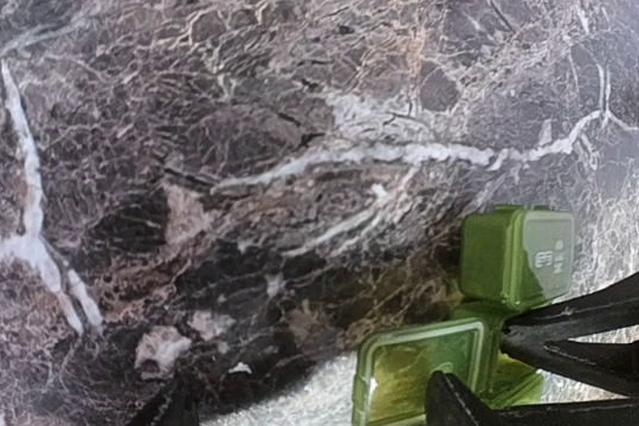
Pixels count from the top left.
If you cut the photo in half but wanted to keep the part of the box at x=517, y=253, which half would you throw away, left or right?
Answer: Left
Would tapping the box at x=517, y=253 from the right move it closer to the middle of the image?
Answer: Yes
